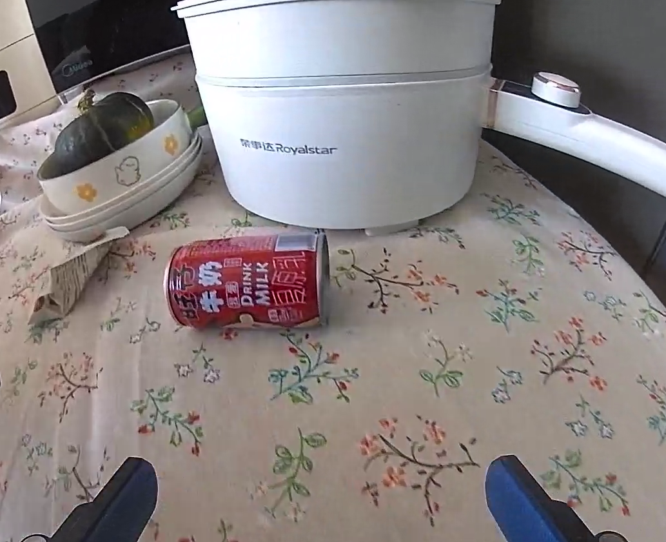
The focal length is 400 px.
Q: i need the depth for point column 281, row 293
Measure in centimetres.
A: Around 19.4 centimetres
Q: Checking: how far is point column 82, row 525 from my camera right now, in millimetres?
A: Around 62 millimetres
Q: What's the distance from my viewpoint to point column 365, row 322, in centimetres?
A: Around 22.4 centimetres
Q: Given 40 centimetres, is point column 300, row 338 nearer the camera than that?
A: Yep
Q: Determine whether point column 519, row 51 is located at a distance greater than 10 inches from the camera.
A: Yep
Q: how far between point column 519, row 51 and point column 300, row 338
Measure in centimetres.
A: Around 55.5 centimetres
